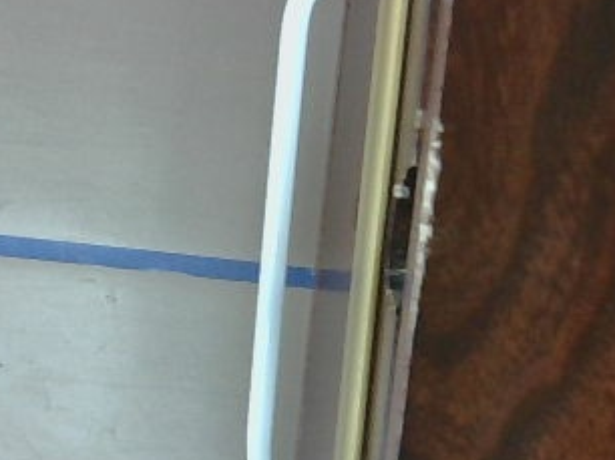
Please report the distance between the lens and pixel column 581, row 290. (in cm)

24.0 centimetres.

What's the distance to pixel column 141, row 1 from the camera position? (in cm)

42.7 centimetres.

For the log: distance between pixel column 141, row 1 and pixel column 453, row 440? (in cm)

27.0 centimetres.

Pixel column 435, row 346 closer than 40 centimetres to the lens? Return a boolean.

True

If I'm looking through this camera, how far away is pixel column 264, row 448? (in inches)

11.1 inches.

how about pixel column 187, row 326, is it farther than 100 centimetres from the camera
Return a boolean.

False

